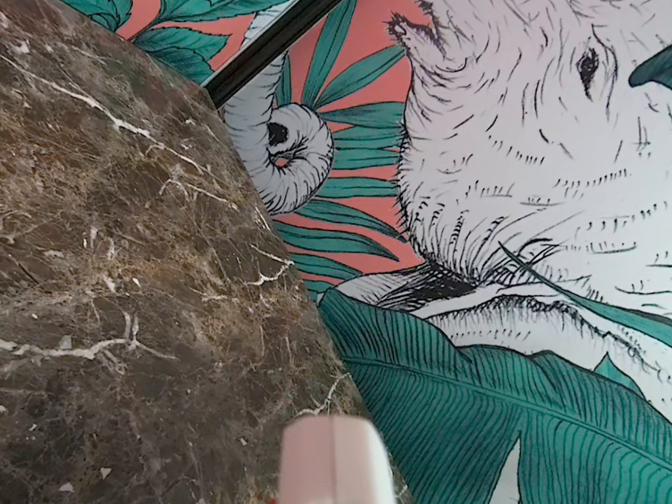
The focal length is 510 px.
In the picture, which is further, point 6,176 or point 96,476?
point 6,176

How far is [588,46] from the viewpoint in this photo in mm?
727

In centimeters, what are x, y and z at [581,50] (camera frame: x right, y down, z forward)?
(32.9, -24.8, 72.9)

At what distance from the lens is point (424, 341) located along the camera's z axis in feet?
2.54

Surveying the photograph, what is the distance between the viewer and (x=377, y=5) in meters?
0.83

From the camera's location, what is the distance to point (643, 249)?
27.02 inches

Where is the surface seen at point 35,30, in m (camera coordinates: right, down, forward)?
(-0.283, -0.191, 0.500)

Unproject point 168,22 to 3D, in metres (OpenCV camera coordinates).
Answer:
(-0.232, -0.290, 0.739)

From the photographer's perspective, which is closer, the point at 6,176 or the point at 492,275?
the point at 6,176

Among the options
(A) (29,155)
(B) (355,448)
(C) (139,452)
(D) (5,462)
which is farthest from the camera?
(A) (29,155)

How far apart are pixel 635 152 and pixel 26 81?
0.70 metres

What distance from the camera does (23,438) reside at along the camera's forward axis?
268 millimetres

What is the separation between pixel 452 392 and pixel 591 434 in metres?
0.19

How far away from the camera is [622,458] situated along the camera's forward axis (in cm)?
68.3

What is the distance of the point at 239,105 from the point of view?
90.2 centimetres

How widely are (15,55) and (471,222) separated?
0.58 m

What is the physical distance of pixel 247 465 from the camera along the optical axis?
1.378 feet

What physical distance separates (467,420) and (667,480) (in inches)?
10.46

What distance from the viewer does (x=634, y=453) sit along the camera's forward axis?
679 mm

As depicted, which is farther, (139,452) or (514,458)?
(514,458)

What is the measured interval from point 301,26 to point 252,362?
55.0cm

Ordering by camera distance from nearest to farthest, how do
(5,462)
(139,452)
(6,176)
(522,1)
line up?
(5,462), (139,452), (6,176), (522,1)

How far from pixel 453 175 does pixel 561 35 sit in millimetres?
219
